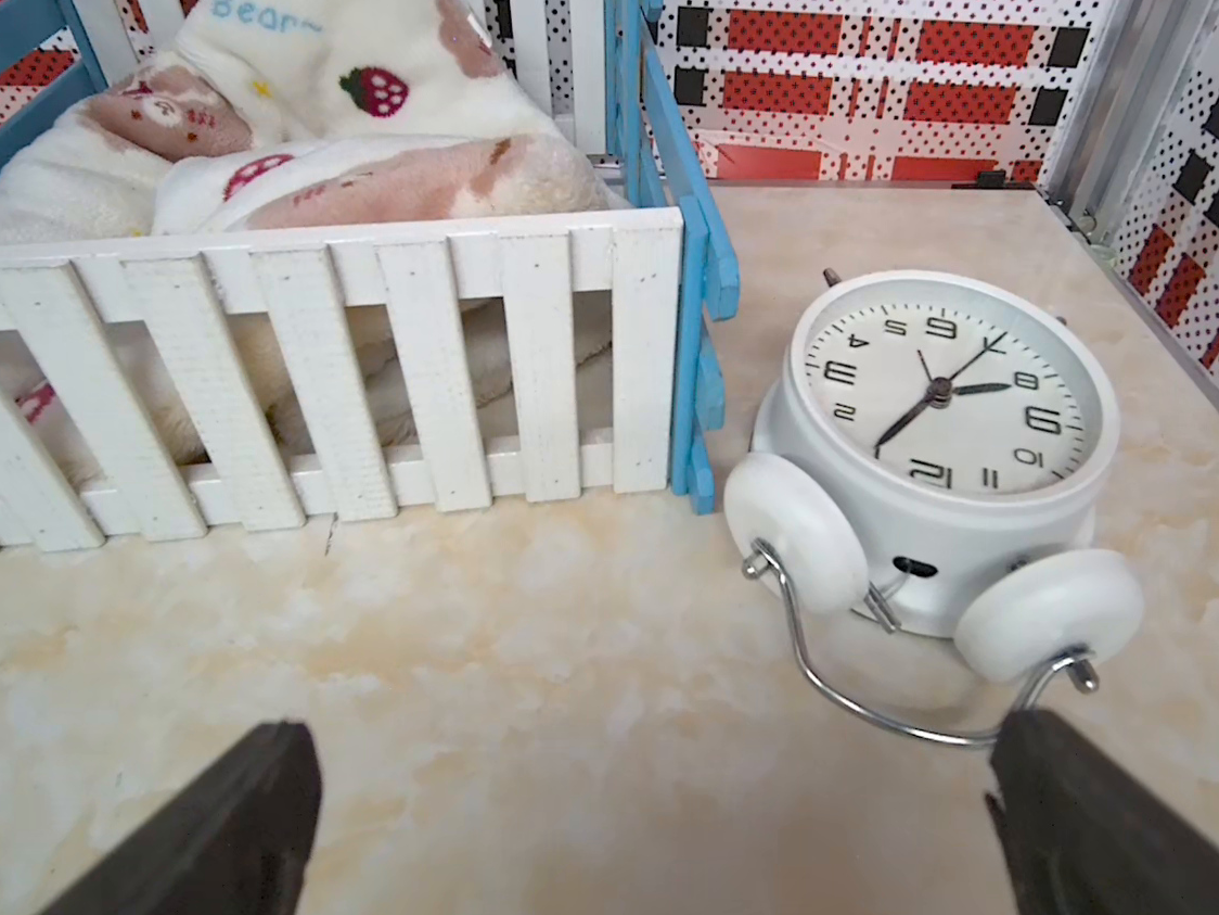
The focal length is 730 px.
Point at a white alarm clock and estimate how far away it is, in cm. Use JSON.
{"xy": [916, 484], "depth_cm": 20.3}
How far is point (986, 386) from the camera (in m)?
0.245
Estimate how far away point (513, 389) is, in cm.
23.4
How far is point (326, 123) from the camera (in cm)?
38.4
